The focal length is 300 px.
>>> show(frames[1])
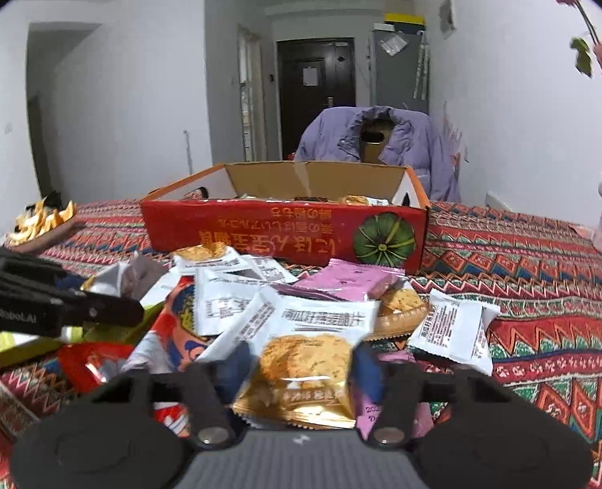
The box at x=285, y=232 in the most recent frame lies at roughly 29.3 cm from the camera.
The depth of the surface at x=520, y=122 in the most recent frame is 84.6 cm.
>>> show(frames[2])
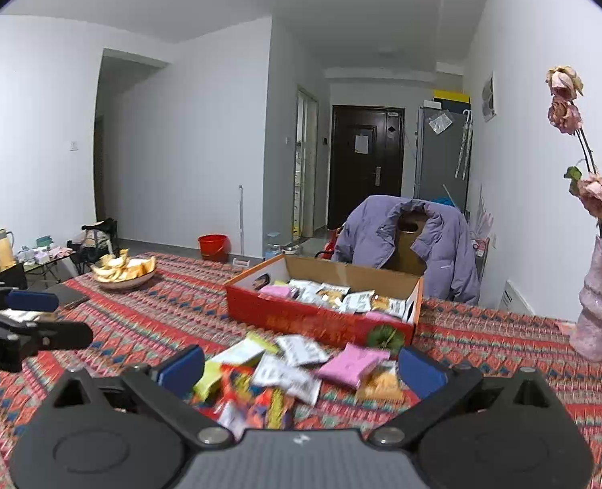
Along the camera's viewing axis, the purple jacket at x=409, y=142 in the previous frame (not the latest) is 98.2 cm out.
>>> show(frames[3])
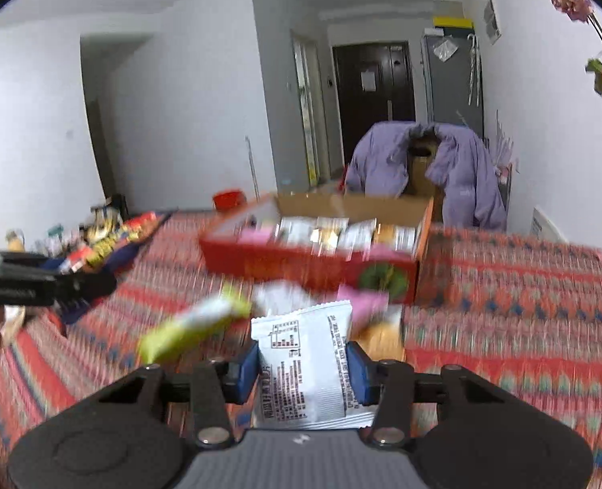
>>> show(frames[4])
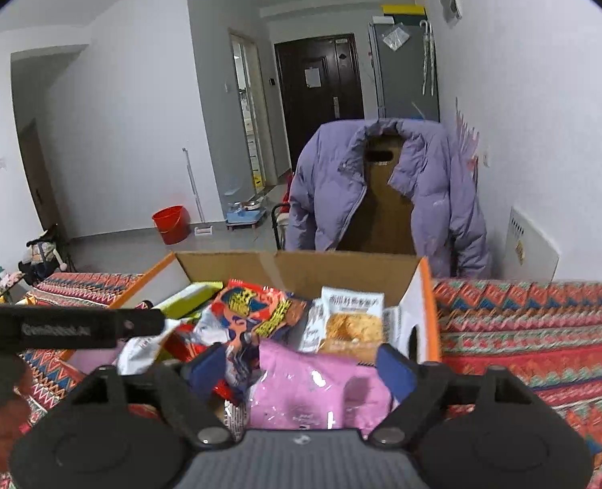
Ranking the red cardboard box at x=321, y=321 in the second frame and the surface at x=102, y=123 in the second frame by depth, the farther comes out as the surface at x=102, y=123 in the second frame.
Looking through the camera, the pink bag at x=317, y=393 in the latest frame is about 18.8 cm away.
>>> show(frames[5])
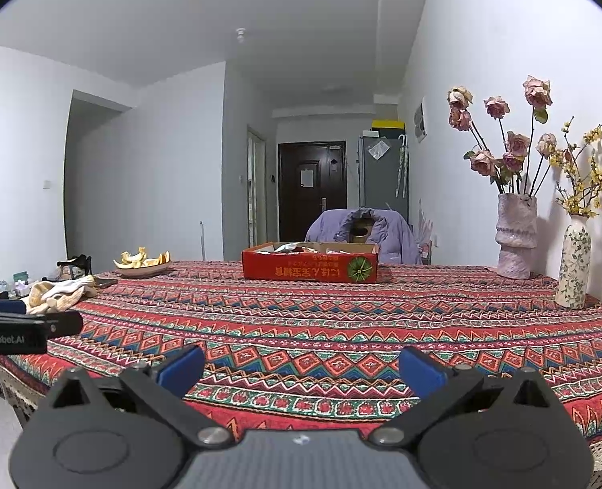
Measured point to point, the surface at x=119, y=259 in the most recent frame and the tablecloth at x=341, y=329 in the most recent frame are 386.2 cm apart.
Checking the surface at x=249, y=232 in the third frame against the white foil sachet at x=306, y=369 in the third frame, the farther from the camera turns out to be the surface at x=249, y=232 in the third frame.
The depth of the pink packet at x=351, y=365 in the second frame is 35.9 cm.
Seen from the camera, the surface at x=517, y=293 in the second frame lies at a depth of 108.4 cm.
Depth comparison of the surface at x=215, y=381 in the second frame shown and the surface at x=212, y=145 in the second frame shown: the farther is the surface at x=212, y=145 in the second frame shown.
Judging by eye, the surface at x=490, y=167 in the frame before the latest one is 126.0 cm from the camera.
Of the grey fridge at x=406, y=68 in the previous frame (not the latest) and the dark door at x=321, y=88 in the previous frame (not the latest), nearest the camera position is the grey fridge.
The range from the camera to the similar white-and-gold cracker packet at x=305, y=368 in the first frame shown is 12.5 cm.
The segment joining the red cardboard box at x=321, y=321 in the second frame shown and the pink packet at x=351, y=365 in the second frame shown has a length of 9.8 cm.
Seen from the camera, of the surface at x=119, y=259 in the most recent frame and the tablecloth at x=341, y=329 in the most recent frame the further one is the surface at x=119, y=259 in the most recent frame.
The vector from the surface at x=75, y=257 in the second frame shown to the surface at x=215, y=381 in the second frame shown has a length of 234.9 cm.
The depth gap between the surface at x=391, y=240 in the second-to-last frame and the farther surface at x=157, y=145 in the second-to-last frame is 154.2 cm.
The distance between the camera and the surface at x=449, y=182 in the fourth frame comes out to 82.4 cm.
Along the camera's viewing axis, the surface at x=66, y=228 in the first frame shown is 44.9 cm out.
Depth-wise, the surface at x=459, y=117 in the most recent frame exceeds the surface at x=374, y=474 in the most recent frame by 64.6 cm.
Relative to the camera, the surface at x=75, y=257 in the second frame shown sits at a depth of 192.1 cm.
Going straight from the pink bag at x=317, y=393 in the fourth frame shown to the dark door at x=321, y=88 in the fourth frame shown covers 450.2 cm.
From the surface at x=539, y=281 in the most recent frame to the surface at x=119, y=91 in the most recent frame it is 421.8 cm.
